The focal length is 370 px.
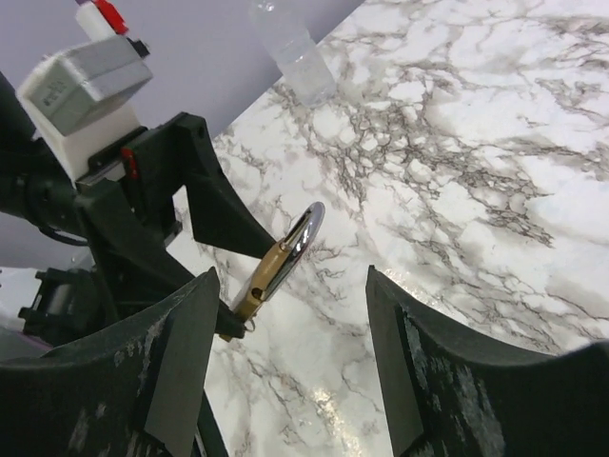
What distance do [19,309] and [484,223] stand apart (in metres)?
0.511

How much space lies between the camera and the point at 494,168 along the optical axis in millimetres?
405

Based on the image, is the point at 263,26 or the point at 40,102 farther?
the point at 263,26

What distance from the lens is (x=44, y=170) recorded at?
23.3 centimetres

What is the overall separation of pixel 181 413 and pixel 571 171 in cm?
41.0

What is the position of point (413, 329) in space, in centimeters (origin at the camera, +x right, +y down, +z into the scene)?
(2.5, 2.3, 8.7)

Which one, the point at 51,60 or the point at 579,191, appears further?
the point at 579,191

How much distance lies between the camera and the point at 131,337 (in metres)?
0.083

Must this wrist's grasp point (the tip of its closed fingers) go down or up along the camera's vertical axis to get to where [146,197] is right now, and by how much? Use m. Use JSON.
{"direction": "up", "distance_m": 0.040}

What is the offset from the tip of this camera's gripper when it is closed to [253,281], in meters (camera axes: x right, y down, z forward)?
(-0.028, 0.012, 0.087)

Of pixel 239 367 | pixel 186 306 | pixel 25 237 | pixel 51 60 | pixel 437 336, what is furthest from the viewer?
pixel 25 237

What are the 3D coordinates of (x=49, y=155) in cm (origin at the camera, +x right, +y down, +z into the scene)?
(-16.3, -4.7, 23.4)

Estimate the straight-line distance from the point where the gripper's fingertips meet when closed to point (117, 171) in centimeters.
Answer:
13.1

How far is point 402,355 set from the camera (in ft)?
0.301

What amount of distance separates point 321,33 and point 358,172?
0.387 metres

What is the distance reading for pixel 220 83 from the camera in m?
0.691

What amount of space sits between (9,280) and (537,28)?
707 mm

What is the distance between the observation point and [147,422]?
8.2 centimetres

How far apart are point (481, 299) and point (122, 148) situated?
319mm

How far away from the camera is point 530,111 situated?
419 millimetres

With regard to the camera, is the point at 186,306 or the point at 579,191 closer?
the point at 186,306

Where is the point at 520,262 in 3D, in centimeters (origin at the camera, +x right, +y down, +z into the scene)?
(20.0, 3.0, 34.6)

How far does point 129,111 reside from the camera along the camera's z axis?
0.219m

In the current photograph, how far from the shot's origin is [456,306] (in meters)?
0.353

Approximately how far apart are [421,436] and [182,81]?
700 mm

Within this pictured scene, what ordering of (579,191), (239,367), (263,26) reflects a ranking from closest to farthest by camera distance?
(579,191), (239,367), (263,26)

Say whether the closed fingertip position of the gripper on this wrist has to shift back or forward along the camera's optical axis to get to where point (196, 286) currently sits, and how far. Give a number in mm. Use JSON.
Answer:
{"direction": "back", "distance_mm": 25}
